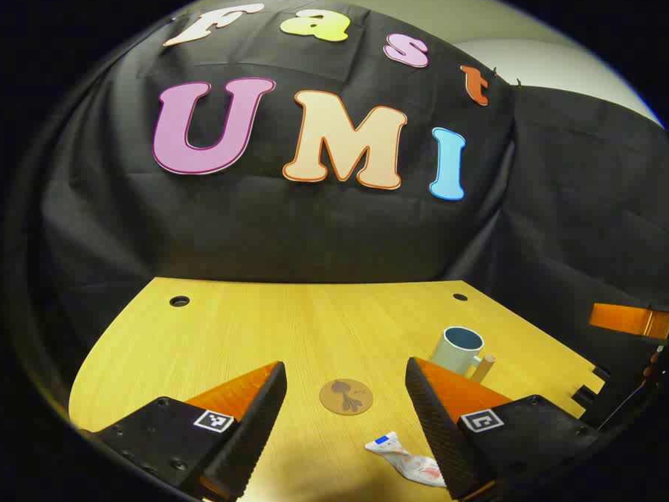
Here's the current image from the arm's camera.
(1) How far back from the lens is the point at <413, 170>? Tell me briefly.
Solution: Depth: 692 millimeters.
(2) How far back from the lens is the coaster at <346, 396>? Tell me briefly.
Solution: Depth: 316 millimeters.
(3) How far back from the lens is the point at <307, 306>? Tell me briefly.
Solution: Depth: 591 millimeters.
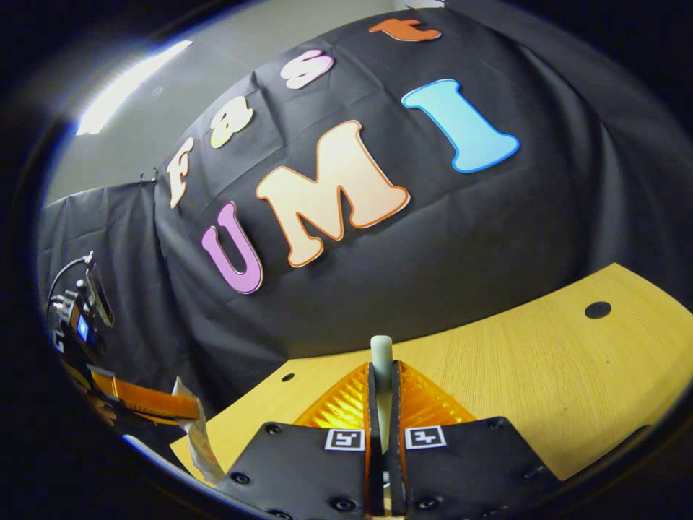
(4) How far back from the lens is the pale slim toothbrush at <382, 352>? Tell me briefly.
Solution: Depth: 129 millimeters.
(5) How far back from the lens is the point at <306, 198>? Tell me briefly.
Solution: Depth: 581 millimeters.
(6) How far back from the lens is the point at <534, 384>? Tell me briefly.
Solution: Depth: 182 millimeters.
